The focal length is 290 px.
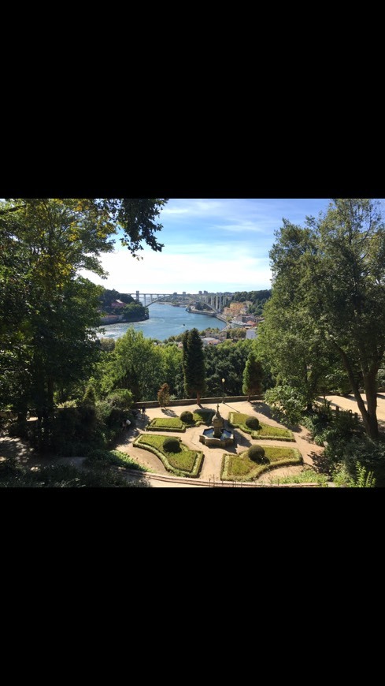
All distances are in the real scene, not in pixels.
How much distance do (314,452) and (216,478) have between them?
426cm

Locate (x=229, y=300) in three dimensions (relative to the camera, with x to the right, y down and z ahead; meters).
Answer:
(5.30, -6.15, 42.06)

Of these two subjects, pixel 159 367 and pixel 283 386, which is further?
pixel 159 367

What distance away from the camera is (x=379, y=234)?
765cm

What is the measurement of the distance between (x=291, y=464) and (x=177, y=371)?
1349cm

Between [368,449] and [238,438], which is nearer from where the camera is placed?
[368,449]

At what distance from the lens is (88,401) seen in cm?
1204

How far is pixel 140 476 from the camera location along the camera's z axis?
8.52 m

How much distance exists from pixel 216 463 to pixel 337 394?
10.4m

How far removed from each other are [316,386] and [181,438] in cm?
610

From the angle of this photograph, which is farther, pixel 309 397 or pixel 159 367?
pixel 159 367

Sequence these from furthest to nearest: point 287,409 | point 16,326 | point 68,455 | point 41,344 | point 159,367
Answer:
point 159,367, point 287,409, point 68,455, point 41,344, point 16,326

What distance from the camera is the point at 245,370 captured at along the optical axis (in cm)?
1864

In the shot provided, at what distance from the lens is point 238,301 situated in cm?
3719

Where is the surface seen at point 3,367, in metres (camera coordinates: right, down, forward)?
(-3.92, 0.51, 6.09)

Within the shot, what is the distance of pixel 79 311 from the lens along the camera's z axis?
10312mm

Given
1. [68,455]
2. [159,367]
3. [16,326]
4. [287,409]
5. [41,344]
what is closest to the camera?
[16,326]

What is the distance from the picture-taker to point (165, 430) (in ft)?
45.3

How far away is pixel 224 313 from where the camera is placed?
40.6 metres

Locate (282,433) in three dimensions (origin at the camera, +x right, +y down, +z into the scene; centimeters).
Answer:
(395, 397, 1294)

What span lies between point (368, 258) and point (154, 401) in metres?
13.4

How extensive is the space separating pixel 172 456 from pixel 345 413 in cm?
699

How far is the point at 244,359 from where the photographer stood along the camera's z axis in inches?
952
